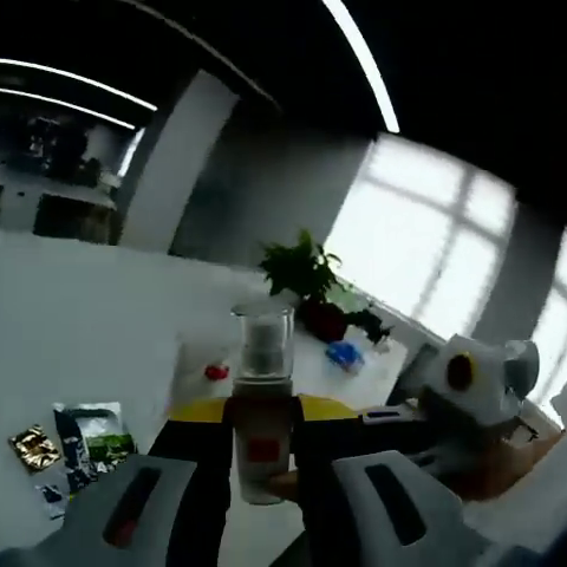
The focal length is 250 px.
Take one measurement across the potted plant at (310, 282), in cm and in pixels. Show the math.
Actual span ≈ 50.6 cm
Endpoints: (271, 244), (345, 316)
Apparent span = √((345 - 271)² + (316 - 244)²) = 103 px
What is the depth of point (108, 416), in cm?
30.2
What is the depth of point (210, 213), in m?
3.331
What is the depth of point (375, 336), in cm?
136.2
